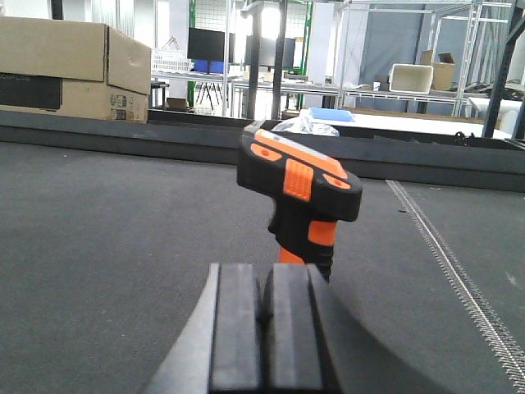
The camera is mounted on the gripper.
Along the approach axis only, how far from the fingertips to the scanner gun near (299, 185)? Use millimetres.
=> about 177 millimetres
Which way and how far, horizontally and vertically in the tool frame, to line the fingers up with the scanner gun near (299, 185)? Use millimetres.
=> right: 28 millimetres / down: 36 millimetres
